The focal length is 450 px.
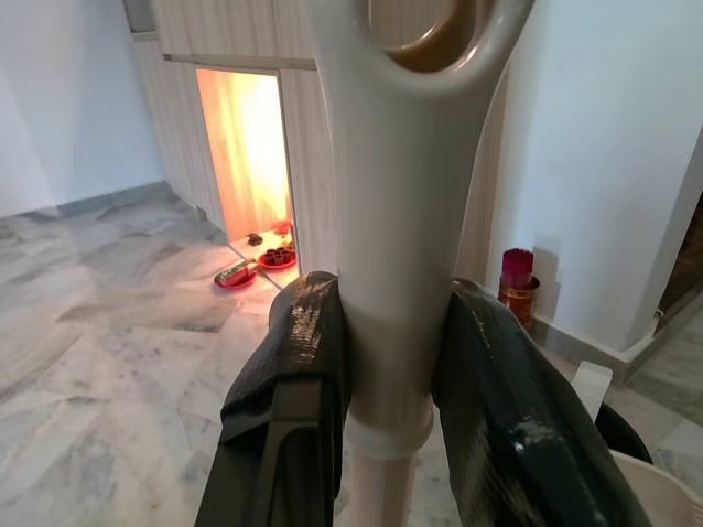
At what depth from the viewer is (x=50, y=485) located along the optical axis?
3.272 ft

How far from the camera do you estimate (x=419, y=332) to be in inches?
3.13

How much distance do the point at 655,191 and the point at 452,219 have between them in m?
1.092

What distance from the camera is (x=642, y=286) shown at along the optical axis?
1.024 meters

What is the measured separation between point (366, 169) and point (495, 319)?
0.103ft

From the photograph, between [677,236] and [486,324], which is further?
[677,236]

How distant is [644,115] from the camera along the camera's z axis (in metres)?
0.924

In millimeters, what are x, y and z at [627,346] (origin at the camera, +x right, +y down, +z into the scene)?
(694, 209, 1117)

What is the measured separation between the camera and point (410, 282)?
0.073 meters

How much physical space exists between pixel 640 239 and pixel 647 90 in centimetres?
31.6

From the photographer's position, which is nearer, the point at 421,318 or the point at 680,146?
the point at 421,318

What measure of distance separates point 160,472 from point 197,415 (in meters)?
0.161

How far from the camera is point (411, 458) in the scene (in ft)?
0.349

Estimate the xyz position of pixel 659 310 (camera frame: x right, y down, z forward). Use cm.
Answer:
(79.1, 12.0, 114.1)

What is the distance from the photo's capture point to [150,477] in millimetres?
996

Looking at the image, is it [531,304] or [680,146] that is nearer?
[680,146]

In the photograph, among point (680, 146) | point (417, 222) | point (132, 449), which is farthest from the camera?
point (132, 449)

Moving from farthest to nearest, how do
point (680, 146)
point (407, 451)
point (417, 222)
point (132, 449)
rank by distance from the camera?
1. point (132, 449)
2. point (680, 146)
3. point (407, 451)
4. point (417, 222)

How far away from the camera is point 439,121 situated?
6.0 cm

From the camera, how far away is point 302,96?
3.628ft

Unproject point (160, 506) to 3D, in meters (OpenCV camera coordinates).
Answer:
(-0.400, 0.509, 0.941)

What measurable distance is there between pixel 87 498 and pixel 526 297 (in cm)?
111.2

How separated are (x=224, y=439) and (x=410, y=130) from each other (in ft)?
0.165
